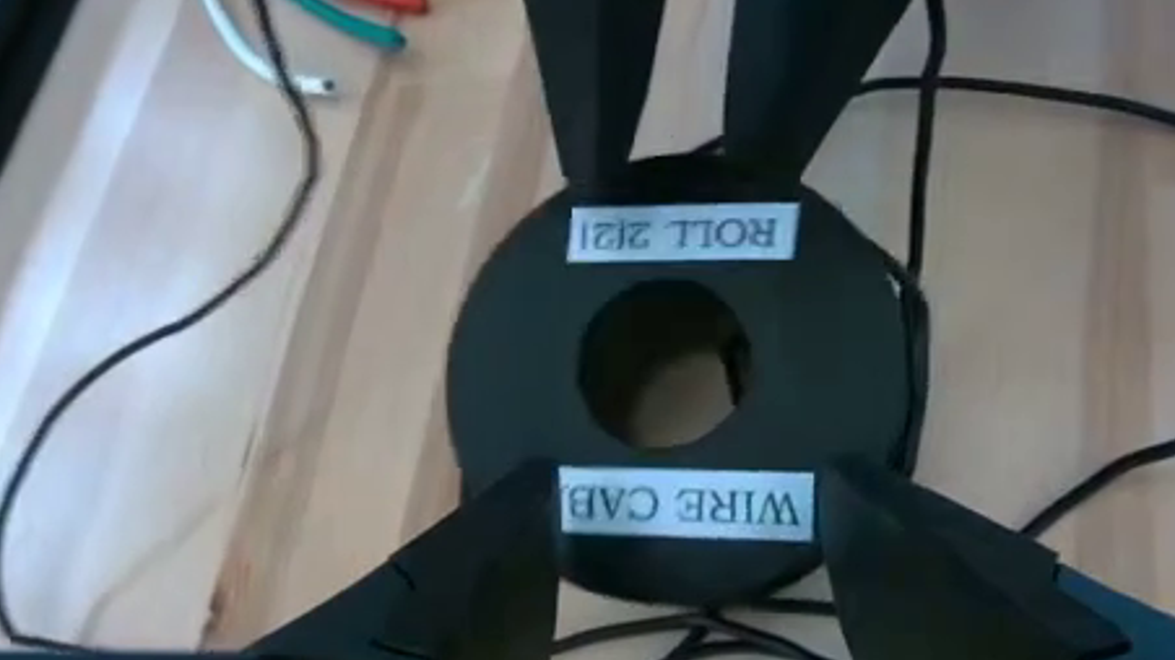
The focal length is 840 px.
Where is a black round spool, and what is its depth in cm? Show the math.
Location: (568, 326)
Opposite edges: (456, 331), (897, 304)
Span in pixels = sqrt((897 - 456)**2 + (331 - 304)**2) = 442 px
Physical span ~ 6.4 cm
Distance = focal length * physical span / span in pixels = 840 * 6.4 / 442 = 12.2 cm
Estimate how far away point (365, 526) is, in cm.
17.2
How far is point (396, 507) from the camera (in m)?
0.171
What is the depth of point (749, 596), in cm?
10.9
